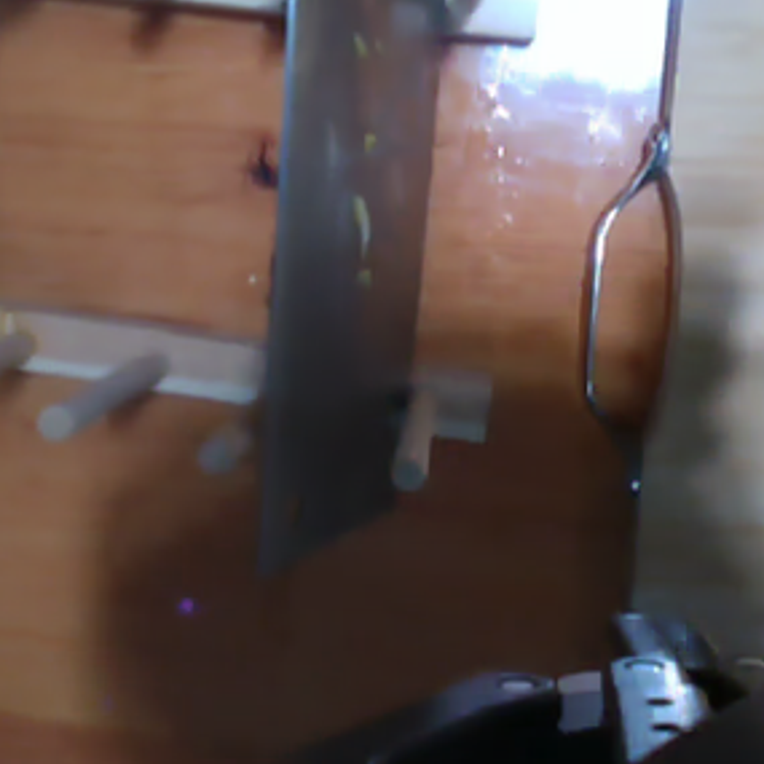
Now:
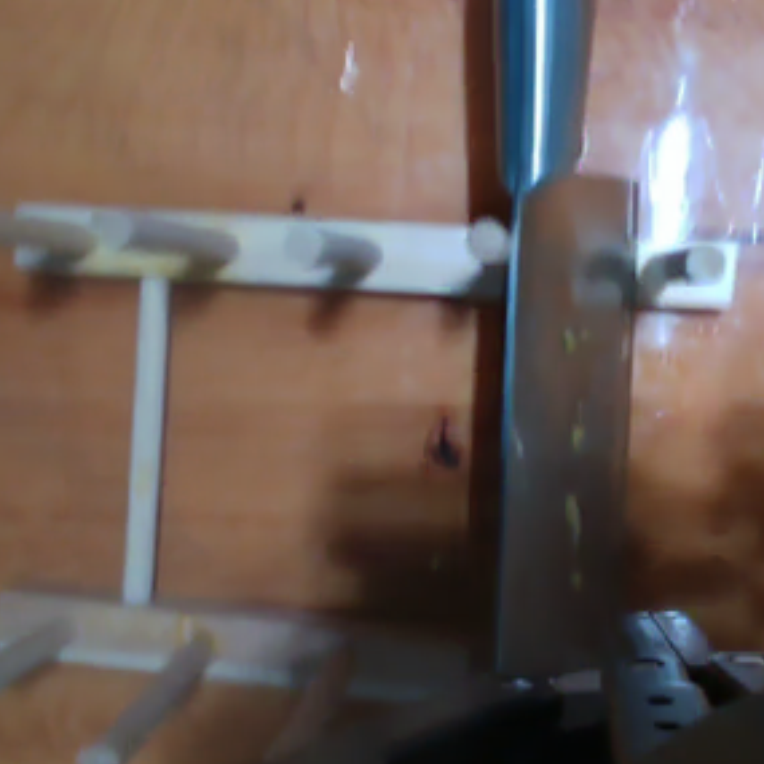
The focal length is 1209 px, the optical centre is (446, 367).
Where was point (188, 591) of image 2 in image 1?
[15, 293]
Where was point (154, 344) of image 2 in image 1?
out of view
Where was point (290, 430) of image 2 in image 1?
[113, 143]
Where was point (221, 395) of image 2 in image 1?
[45, 105]
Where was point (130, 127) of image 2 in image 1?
out of view
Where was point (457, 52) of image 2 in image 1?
out of view
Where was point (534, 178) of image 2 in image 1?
out of view
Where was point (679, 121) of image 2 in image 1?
out of view
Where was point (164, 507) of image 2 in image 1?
out of view
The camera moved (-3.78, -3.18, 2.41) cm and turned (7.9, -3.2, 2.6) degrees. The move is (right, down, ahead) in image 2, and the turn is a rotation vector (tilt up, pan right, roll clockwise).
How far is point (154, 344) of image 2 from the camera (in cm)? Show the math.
Same point in image 1: out of view, so can't triangulate
Estimated depth ~ 37.2 cm
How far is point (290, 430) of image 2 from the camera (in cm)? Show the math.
Same point in image 1: (113, 143)
Lens distortion: small
With the camera's turn undone = (113, 143) rotated by (-7.9, 3.2, -2.6) degrees = (183, 327)
Parallax in x = 183 - 290 = -107 px
Pixels from centre = 183 - 446 = -263 px
Depth = (focal length * move right - pixels from centre * move ahead) / parallax = (1209 * (-3.78) - (-263) * 2.41) / (-107) = (-4570.02 - (-633.83)) / (-107) = -3936.19 / (-107) = 36.8 cm
